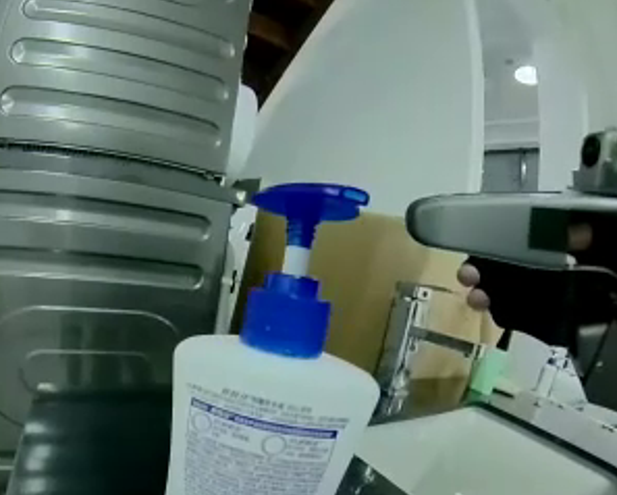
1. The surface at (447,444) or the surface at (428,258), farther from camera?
surface at (428,258)
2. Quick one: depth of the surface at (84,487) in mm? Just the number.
117
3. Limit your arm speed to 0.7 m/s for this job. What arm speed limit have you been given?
My arm speed limit is 0.7 m/s.
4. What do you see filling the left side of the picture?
It is a grey, metallic-looking structure with long horizontal ridges.
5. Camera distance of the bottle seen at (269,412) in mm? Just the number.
90
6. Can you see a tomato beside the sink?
No, there is no tomato beside the sink.
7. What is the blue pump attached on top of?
The blue pump is on top of a white bottle.
